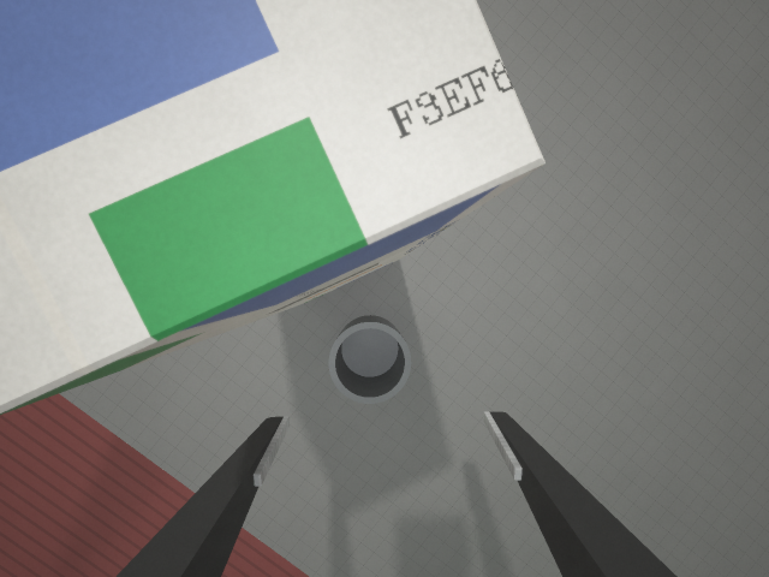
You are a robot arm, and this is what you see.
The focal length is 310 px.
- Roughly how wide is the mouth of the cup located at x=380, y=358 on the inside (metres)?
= 0.04
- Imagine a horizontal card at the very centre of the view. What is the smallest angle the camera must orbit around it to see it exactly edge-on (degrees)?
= 87
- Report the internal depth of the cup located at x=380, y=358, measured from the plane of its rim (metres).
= 0.04
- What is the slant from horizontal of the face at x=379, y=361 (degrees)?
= 0
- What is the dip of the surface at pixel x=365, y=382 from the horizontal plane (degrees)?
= 88
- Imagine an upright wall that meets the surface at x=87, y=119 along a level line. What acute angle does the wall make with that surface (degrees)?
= 90
